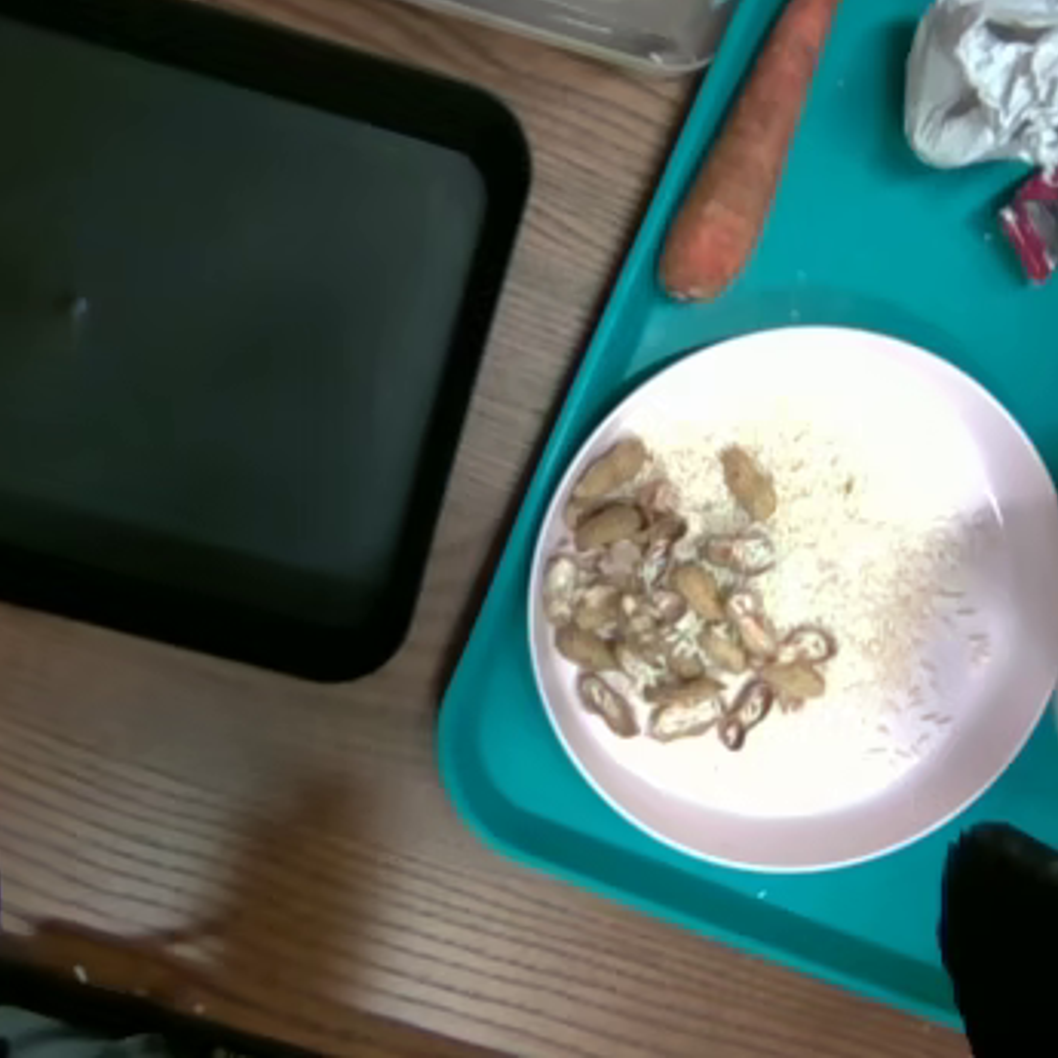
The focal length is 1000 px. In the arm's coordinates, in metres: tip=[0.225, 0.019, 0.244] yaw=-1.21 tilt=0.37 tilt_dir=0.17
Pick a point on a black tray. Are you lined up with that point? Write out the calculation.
Black tray: pixel (23, 338)
Spot straight below the gripper: (415, 546)
Gap right in the image ≈ -0.128 m
Gap up in the image ≈ 0.068 m
Image right, in the arm's axes = (cos(yaw), sin(yaw)) = (cos(-1.21), sin(-1.21)) = (0.353, -0.936)
Image up, in the arm's axes = (-sin(yaw), cos(yaw)) = (0.936, 0.353)
Move = gap right × image right + gap up × image up = -0.128 × (0.353, -0.936) + 0.068 × (0.936, 0.353) = (0.018, 0.144) m
Goal = tip + move = (0.225, 0.019) + (0.018, 0.144) = (0.243, 0.163) m
Length of the move = √(0.018² + 0.144²) = 0.145 m
Lined up (within 0.02 m)? 0.145 ≥ 0.02, so no
